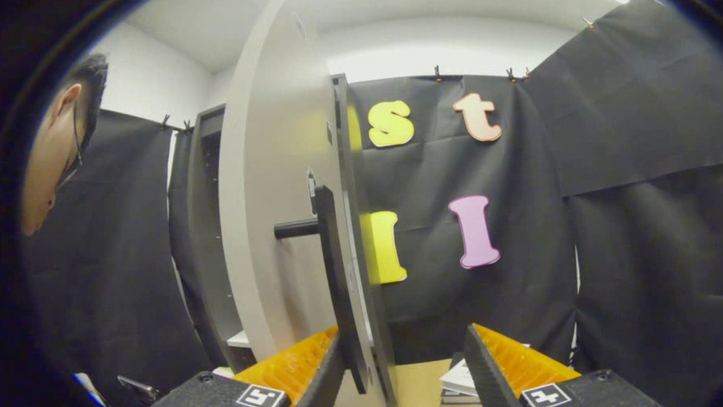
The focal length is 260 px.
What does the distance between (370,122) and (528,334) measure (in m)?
1.03

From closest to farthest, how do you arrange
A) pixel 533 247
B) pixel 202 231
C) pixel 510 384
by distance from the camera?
pixel 510 384
pixel 202 231
pixel 533 247

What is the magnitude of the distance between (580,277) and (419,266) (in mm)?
564

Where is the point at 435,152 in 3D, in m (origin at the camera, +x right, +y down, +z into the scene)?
(0.248, -0.201, 0.838)

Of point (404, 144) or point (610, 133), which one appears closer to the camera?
point (610, 133)

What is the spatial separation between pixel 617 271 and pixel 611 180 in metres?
0.30

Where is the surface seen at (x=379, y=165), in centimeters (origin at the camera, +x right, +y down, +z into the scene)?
(6.0, -15.0, 88.7)

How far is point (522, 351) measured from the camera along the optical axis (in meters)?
0.08

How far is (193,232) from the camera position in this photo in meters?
0.39

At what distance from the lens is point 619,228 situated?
17.03 inches

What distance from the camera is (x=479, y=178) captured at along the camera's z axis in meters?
0.76

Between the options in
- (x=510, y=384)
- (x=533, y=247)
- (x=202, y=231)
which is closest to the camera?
(x=510, y=384)

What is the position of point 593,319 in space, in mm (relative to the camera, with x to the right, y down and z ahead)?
(736, 409, 485)

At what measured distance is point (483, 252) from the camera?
0.70 meters

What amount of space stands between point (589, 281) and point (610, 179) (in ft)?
1.25

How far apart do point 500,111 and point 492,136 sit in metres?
0.14

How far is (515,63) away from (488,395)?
1.27 m

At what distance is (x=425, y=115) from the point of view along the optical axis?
89.0cm

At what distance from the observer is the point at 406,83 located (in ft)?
3.08

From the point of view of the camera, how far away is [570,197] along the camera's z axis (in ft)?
2.07

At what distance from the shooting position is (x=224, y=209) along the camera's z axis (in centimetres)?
9.3

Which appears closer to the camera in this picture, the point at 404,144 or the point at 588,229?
the point at 588,229

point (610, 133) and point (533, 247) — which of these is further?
point (533, 247)
